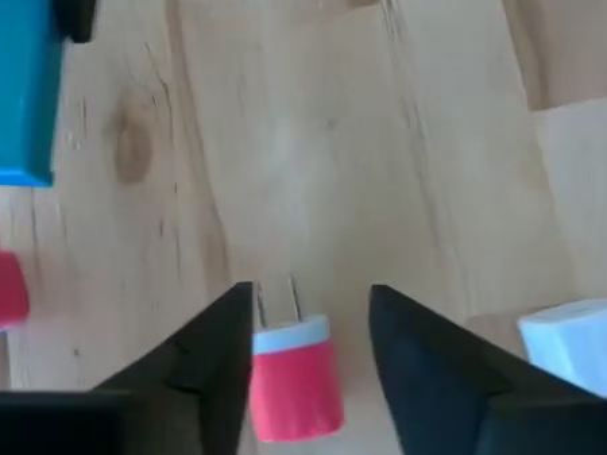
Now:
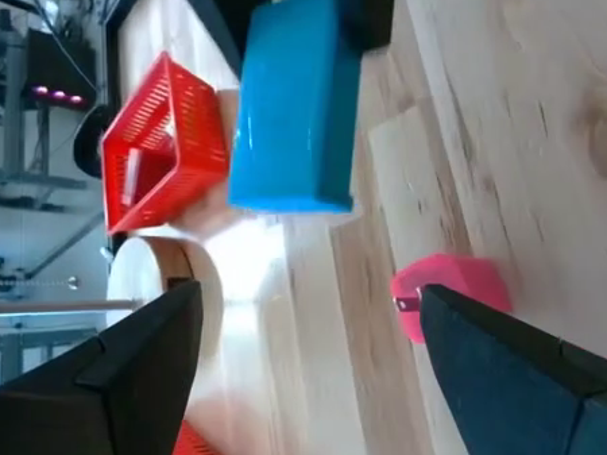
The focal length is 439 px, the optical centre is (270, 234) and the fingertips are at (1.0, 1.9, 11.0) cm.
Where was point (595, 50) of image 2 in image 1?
[132, 60]
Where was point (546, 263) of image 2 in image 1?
[66, 260]
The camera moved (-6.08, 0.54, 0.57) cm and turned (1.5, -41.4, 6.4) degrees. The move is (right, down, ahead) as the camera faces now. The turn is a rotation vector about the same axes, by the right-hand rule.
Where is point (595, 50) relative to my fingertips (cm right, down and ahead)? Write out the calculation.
In image 1: (132, 60)
Lens distortion: small
Without the rotation = (132, 60) rotated by (-1.5, 41.4, -6.4) degrees = (445, 67)
Disparity in x = 445 - 595 = -150 px
Pixels from centre = 445 - 270 = 175 px
Depth = (focal length · move right - pixels from centre · move ahead) / disparity = (439 · (-6.08) - 175 · 0.57) / (-150) = (-2669.12 - 99.75) / (-150) = -2768.87 / (-150) = 18.5 cm
Right of the camera ≈ 13.9 cm
Down from the camera ≈ -7.9 cm
From the fingertips = (right, down, depth) - fingertips = (13.9, -7.9, 18.5) - (1.0, 1.9, 11.0) = (12.9, -9.8, 7.5) cm
Between the fingers? no
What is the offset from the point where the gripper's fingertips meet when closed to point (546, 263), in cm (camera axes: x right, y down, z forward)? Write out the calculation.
In image 1: (66, 260)
Lens distortion: small
Without the rotation = (66, 260) rotated by (-1.5, 41.4, -6.4) degrees = (404, 274)
Disparity in x = 404 - 546 = -142 px
Pixels from centre = 404 - 270 = 134 px
Depth = (focal length · move right - pixels from centre · move ahead) / disparity = (439 · (-6.08) - 134 · 0.57) / (-142) = (-2669.12 - 76.38) / (-142) = -2745.5 / (-142) = 19.3 cm
Right of the camera ≈ 12.3 cm
Down from the camera ≈ 1.3 cm
From the fingertips = (right, down, depth) - fingertips = (12.3, 1.3, 19.3) - (1.0, 1.9, 11.0) = (11.3, -0.6, 8.3) cm
Between the fingers? no
